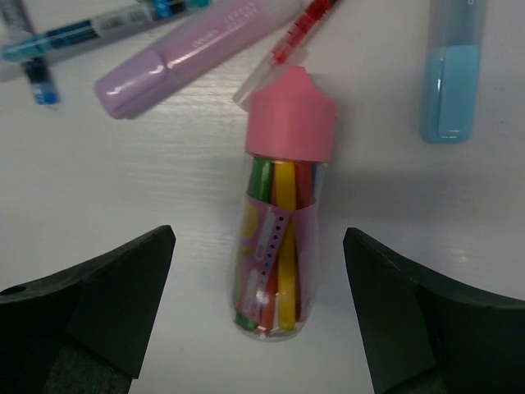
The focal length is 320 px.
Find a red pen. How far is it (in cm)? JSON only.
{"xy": [289, 52], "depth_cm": 16.5}
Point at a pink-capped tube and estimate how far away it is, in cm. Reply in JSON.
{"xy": [230, 25], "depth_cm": 16.7}
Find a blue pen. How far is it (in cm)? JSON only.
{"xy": [456, 20], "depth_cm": 15.6}
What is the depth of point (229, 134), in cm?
18.2
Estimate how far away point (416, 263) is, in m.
0.101
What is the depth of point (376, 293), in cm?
10.7
